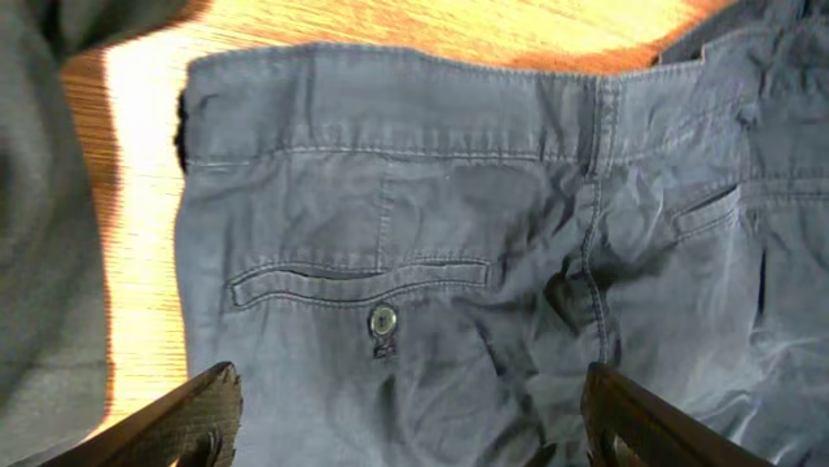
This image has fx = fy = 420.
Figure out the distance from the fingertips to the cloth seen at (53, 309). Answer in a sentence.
The cloth seen at (53, 309) sits 6.1 inches from the gripper's fingertips.
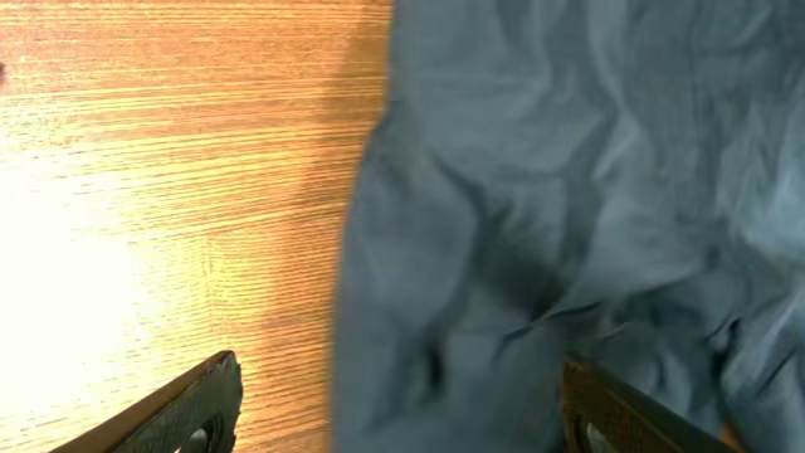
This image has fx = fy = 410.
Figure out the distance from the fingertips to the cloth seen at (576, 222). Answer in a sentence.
The cloth seen at (576, 222) sits 7.5 inches from the gripper's fingertips.
